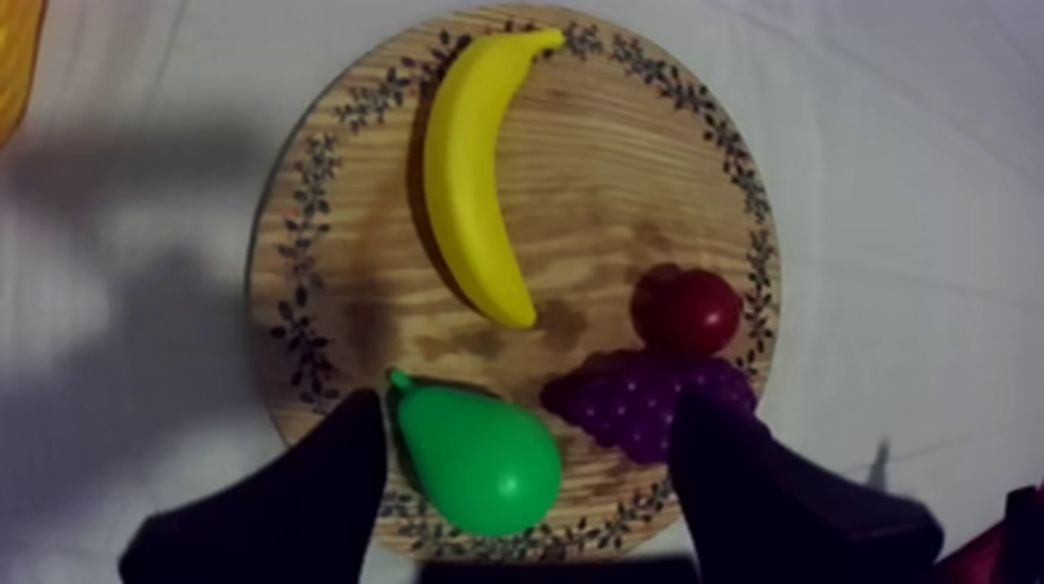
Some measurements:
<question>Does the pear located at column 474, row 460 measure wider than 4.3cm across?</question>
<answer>Yes.</answer>
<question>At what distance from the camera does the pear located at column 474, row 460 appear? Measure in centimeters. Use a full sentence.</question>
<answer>The pear located at column 474, row 460 lies at roughly 25.9cm from the camera.</answer>
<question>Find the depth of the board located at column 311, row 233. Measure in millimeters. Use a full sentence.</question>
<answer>The board located at column 311, row 233 lies at roughly 272mm from the camera.</answer>
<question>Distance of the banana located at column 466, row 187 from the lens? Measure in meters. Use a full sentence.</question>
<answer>The depth of the banana located at column 466, row 187 is 0.268m.</answer>
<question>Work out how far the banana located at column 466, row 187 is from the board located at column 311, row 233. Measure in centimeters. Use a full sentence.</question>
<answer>Measured in 3D, the distance from the banana located at column 466, row 187 to the board located at column 311, row 233 is 7.8cm.</answer>
